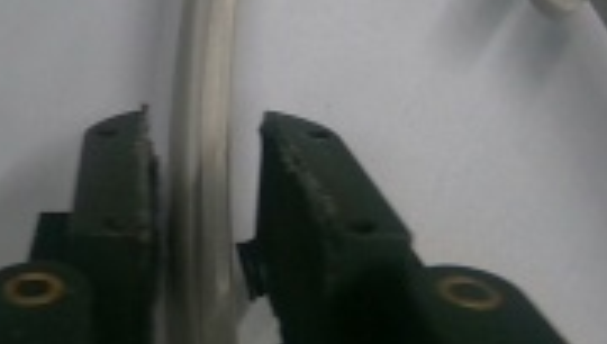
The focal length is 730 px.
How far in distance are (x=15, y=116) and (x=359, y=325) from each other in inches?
2.97

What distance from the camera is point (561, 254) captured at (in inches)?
5.38

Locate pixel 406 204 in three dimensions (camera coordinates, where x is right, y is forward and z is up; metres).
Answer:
(0.017, 0.133, -0.005)

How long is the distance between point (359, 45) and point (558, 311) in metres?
0.06

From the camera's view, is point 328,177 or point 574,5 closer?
point 328,177

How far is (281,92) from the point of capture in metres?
0.14

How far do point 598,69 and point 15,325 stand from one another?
0.12 m

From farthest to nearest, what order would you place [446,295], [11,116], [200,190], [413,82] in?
1. [413,82]
2. [11,116]
3. [200,190]
4. [446,295]

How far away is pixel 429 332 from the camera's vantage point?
0.223ft

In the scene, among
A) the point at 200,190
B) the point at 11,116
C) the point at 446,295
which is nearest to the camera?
the point at 446,295

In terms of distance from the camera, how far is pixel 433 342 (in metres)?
0.07

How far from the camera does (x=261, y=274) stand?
0.10 m

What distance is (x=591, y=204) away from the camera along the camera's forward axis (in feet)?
0.46

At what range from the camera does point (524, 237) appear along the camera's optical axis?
0.14 meters

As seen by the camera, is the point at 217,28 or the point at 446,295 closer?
the point at 446,295

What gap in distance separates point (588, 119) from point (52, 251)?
105mm

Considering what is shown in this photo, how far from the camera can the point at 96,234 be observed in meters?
0.07

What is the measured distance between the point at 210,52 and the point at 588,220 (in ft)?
0.24

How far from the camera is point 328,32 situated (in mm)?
141

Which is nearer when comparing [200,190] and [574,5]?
[200,190]

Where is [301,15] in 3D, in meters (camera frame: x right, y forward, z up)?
(-0.001, 0.141, 0.030)

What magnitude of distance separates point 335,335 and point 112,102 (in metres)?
0.07

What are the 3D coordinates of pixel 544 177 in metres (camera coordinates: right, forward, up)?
(0.041, 0.141, -0.001)
